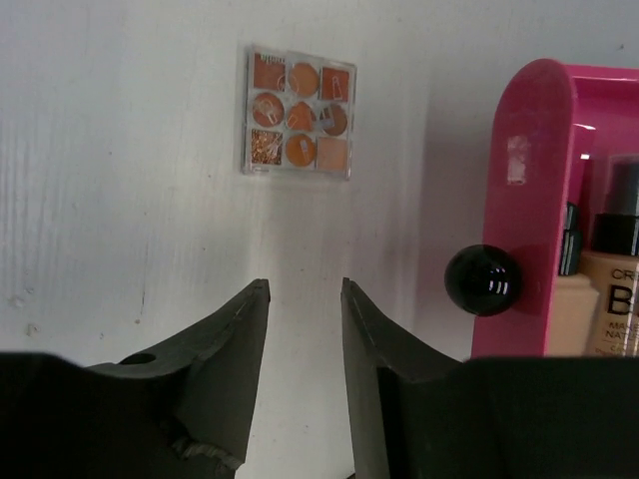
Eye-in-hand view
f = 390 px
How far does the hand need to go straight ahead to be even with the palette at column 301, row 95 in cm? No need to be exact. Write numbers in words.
thirteen centimetres
